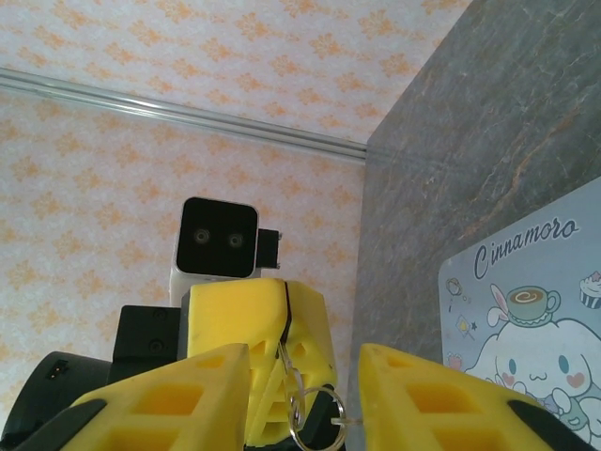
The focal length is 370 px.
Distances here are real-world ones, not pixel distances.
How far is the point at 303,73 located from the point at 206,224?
56.2cm

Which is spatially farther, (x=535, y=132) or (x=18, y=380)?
(x=18, y=380)

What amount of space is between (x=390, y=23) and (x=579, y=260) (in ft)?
1.60

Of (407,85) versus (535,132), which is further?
(407,85)

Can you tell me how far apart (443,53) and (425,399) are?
0.57 m

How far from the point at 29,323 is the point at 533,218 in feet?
2.71

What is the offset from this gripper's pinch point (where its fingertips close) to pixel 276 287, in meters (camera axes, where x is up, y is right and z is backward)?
(0.015, -0.009, -0.017)

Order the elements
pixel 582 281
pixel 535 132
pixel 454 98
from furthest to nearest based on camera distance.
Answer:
1. pixel 454 98
2. pixel 535 132
3. pixel 582 281

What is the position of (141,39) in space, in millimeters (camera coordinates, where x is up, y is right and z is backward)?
(326, -291, -650)

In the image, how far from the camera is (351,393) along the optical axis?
67.1 centimetres

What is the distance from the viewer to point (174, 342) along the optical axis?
164mm

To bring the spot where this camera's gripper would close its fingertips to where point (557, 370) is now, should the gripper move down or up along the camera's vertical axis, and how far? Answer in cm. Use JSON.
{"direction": "down", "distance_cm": 3.8}

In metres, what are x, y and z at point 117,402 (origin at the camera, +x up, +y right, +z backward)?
(-0.032, -0.033, -0.064)

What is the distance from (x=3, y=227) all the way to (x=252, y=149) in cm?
52.7

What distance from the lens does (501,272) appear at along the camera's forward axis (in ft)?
0.75

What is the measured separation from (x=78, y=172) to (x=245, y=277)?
0.74 meters

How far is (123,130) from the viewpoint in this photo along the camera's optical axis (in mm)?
817

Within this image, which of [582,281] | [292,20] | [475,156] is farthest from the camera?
[292,20]

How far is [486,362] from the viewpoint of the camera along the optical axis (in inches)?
9.04

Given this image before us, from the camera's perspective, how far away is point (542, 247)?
20.1cm

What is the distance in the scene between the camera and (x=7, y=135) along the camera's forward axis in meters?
0.77

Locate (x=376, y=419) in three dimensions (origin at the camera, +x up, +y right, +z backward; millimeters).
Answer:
(-39, 14, -72)

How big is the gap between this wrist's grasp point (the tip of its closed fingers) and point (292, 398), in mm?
34

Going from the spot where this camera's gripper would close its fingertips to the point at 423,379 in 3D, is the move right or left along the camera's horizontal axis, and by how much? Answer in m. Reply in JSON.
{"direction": "right", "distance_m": 0.023}

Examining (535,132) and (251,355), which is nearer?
(251,355)

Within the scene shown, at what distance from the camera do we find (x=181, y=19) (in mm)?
595

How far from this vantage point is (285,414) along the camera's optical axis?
4.99 inches
